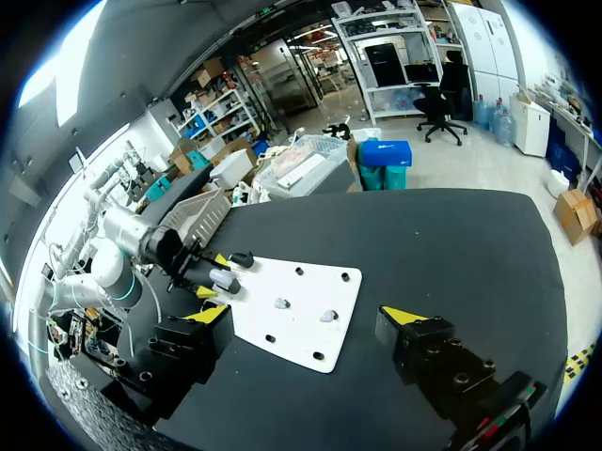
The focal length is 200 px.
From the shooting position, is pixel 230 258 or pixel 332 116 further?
pixel 332 116

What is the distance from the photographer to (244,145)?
107.10 inches

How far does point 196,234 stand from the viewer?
1.651 ft

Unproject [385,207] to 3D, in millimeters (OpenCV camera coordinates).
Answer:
(155, -56, 360)

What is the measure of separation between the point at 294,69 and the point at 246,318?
5.802 meters

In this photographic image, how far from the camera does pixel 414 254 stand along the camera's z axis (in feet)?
0.895

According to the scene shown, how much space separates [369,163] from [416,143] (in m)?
1.178

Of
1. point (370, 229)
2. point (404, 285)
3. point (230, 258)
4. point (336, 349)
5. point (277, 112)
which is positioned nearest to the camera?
point (336, 349)

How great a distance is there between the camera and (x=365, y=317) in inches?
9.63

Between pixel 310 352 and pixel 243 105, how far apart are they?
12.168 ft

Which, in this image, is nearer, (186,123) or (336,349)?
(336,349)

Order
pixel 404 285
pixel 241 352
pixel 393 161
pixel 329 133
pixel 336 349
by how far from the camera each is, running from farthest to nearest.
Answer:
pixel 329 133
pixel 393 161
pixel 241 352
pixel 404 285
pixel 336 349

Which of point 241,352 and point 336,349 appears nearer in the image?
point 336,349

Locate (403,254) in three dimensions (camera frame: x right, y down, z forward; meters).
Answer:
(0.152, 0.028, 0.282)

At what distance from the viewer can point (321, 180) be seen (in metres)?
0.746

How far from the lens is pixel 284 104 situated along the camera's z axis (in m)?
4.512

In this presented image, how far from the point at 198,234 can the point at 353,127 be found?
2967 millimetres

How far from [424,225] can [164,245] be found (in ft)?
1.527

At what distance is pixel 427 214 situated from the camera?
0.307 metres

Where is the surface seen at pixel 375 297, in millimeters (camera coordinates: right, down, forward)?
(99, 87, 257)

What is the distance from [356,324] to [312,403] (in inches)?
4.95

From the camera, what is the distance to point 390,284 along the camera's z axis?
0.260 meters

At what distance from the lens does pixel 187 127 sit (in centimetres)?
380.9
